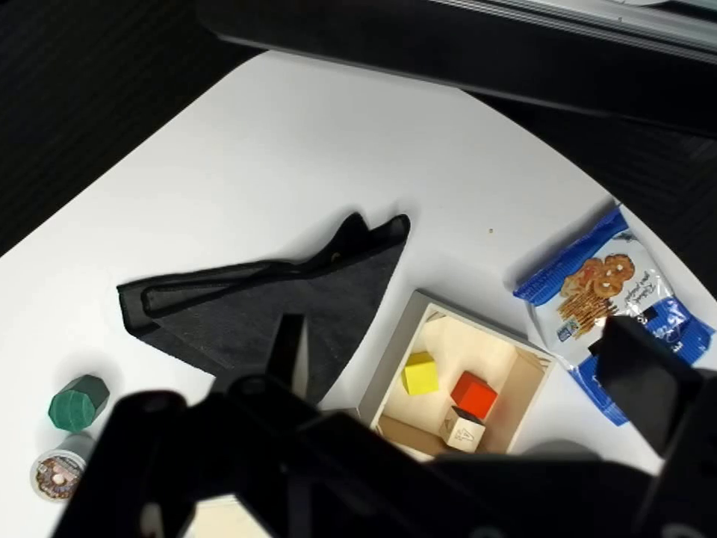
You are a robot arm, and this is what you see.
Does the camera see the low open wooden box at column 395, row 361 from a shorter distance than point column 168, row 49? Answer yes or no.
yes
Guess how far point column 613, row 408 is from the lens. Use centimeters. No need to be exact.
54 centimeters
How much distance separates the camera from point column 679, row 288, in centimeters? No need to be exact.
56 centimeters
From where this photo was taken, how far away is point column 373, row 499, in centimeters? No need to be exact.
8 centimeters
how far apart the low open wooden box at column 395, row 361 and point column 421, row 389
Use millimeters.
44 millimeters
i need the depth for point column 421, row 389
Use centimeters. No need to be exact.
52 centimeters
